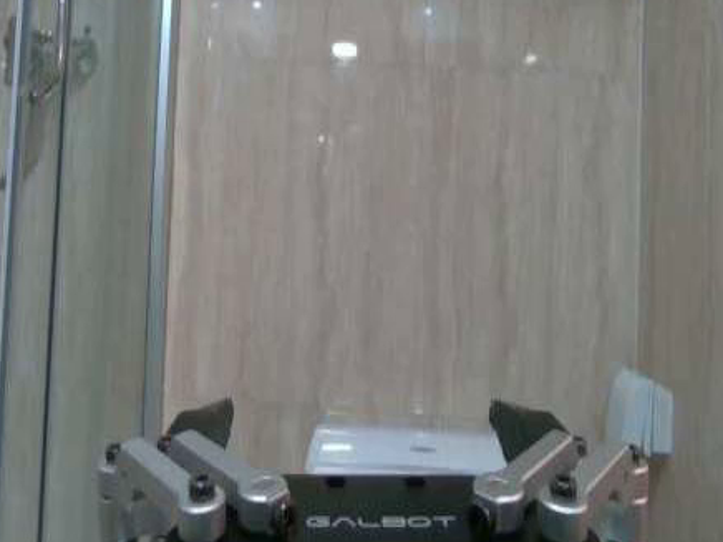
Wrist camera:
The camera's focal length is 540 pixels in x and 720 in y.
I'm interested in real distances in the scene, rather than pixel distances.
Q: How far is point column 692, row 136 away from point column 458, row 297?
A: Around 0.51 m.
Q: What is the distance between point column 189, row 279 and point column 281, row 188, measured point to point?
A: Somewhere around 0.27 m.
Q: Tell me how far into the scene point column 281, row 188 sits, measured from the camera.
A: Somewhere near 1.25 m.
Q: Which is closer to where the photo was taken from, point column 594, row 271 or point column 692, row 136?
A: It looks like point column 692, row 136 is nearer.
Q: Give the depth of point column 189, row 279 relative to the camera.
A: 1.25 m from the camera.
